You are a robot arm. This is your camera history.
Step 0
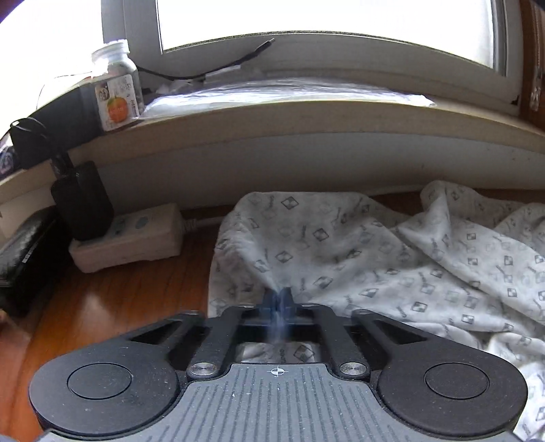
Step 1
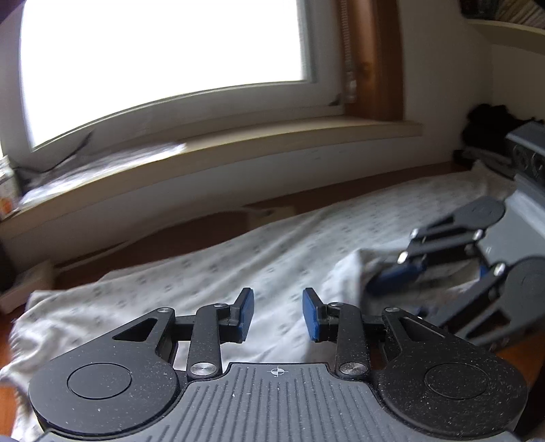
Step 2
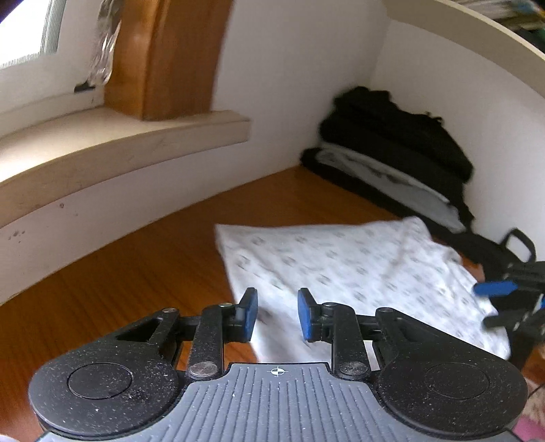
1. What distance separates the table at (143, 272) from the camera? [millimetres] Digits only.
197
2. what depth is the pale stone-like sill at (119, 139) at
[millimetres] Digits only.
138
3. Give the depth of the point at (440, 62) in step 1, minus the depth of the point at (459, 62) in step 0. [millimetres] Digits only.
171
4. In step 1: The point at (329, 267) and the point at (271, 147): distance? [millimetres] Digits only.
182
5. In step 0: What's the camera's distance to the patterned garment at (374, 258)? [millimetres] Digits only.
181
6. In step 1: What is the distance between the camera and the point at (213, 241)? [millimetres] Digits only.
320
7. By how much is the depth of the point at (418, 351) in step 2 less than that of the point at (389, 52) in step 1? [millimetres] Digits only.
285
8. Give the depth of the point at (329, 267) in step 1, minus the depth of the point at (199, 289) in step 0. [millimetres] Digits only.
62
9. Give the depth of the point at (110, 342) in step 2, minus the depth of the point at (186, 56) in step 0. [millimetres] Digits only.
-172
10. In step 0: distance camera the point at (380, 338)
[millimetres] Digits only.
73
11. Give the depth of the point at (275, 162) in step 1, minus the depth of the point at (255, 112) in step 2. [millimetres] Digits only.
67
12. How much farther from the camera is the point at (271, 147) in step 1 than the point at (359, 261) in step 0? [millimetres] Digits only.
151
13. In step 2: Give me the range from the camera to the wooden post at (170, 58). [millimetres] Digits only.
155
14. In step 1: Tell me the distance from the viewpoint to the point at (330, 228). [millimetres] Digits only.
296
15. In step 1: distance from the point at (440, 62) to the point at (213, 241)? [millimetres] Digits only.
637
